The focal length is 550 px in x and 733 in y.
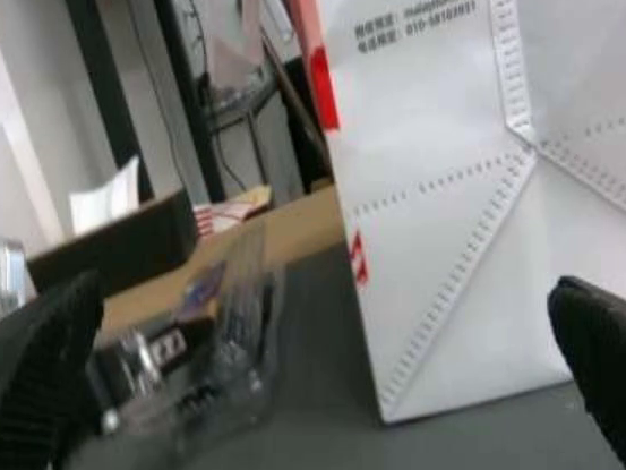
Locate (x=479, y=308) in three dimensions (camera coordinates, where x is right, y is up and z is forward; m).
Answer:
(0.084, -0.029, 0.286)

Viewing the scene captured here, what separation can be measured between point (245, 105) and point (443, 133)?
1700 mm

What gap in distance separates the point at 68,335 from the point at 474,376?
23.7 centimetres

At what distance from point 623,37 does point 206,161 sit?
132.5cm

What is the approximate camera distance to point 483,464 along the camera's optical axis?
0.260m

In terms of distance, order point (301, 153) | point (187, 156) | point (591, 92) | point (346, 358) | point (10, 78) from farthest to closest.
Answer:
point (301, 153)
point (187, 156)
point (10, 78)
point (346, 358)
point (591, 92)

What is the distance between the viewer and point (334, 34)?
0.869 ft

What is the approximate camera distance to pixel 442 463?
27.0cm

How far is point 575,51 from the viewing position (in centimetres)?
25.8

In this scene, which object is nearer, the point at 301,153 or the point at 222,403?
the point at 222,403

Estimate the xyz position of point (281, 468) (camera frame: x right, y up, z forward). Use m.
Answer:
(-0.019, -0.101, 0.313)

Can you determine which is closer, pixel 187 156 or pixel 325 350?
pixel 325 350

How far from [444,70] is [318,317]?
0.764 feet

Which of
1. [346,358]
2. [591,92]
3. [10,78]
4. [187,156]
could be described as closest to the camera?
[591,92]

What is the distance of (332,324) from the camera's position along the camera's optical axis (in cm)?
44.1

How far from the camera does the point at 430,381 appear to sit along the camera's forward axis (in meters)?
0.296

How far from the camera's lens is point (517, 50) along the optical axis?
26.4 cm

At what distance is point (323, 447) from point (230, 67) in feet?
0.656

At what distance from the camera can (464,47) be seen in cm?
26.5

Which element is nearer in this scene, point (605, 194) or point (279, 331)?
point (605, 194)

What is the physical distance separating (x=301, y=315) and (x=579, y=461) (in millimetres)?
269

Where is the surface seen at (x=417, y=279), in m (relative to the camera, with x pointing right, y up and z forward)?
(0.052, -0.017, 0.285)

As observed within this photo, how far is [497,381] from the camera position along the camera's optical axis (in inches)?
11.47
